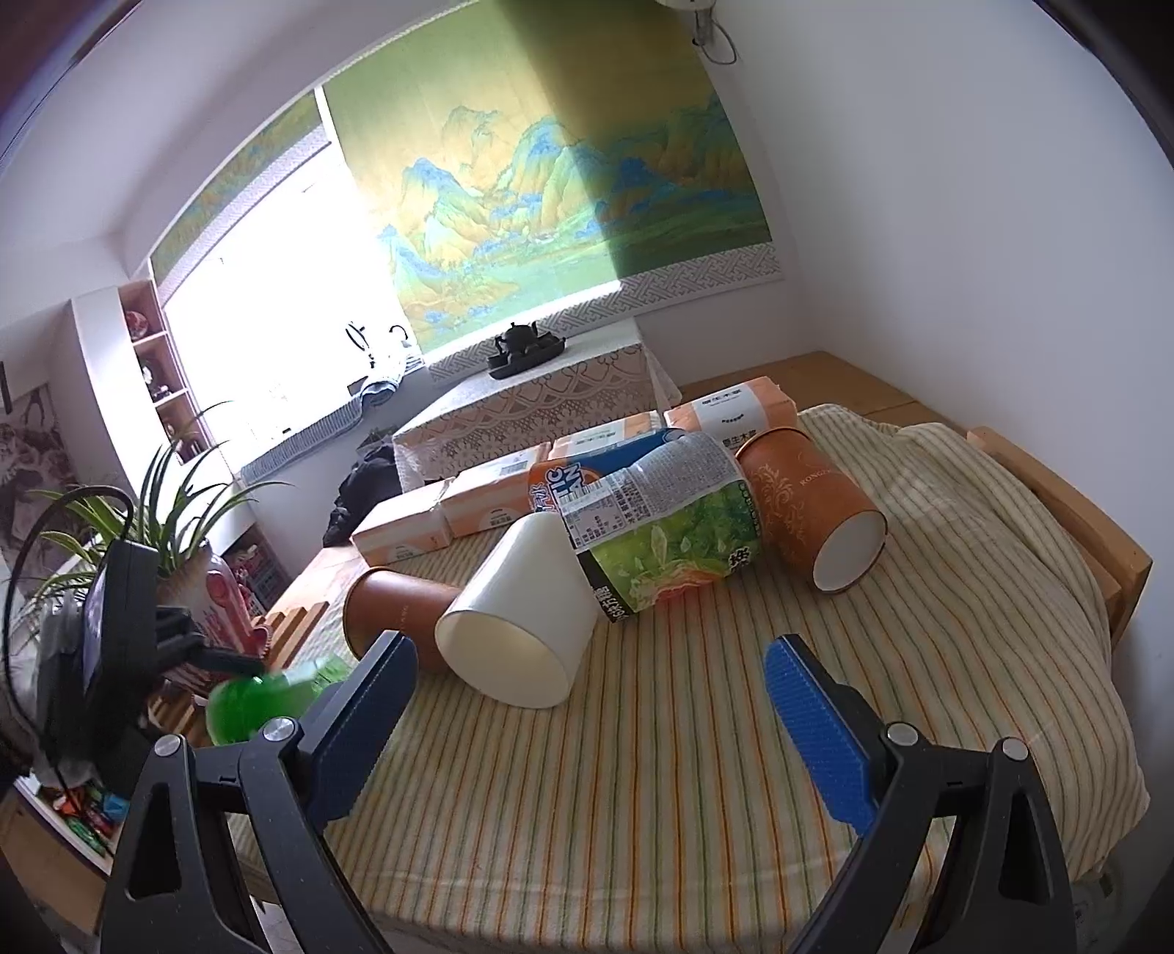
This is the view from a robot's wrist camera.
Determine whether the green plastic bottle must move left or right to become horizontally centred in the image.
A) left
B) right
B) right

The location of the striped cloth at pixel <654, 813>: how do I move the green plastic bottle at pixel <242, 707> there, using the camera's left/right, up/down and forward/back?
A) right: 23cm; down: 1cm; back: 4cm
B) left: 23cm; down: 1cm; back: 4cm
A) right: 23cm; down: 1cm; back: 4cm

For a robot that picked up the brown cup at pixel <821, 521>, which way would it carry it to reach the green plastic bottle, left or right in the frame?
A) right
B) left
B) left

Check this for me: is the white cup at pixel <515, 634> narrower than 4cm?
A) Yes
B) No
B) No

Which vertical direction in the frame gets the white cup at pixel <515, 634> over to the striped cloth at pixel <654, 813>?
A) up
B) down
B) down

